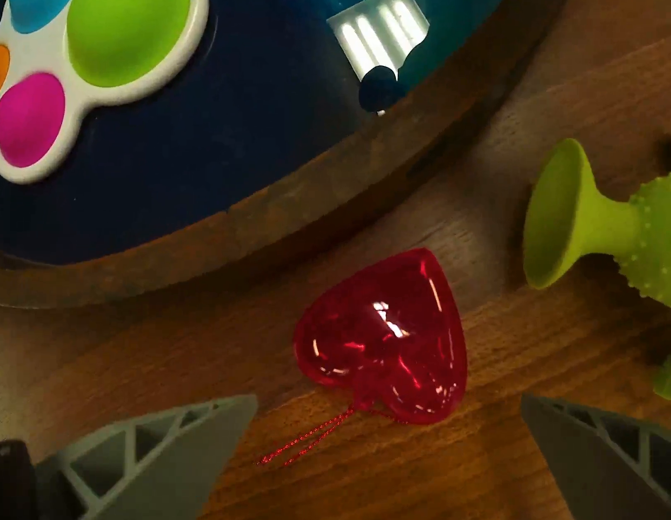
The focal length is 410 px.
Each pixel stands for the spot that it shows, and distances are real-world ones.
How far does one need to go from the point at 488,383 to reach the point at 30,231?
0.21 meters

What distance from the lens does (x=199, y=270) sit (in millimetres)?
121

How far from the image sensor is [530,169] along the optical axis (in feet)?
0.51

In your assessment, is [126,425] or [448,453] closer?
[126,425]

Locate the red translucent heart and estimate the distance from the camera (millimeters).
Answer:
(382, 337), 136 millimeters

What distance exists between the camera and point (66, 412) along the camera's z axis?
0.18 m

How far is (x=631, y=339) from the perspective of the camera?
0.472ft

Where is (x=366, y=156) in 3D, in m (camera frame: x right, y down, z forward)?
(0.008, -0.029, 0.114)

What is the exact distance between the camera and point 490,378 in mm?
152

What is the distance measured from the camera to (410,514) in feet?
0.51

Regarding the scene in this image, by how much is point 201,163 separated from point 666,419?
0.22 m

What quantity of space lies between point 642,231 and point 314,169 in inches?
4.18

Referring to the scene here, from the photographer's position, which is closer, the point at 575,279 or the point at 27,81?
the point at 575,279

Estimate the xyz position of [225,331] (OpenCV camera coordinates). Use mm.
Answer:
(-47, 30, 171)

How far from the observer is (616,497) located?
6.2 centimetres

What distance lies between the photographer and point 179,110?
0.17 meters

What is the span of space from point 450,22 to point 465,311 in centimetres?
11.4

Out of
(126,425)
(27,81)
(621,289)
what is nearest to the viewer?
(126,425)
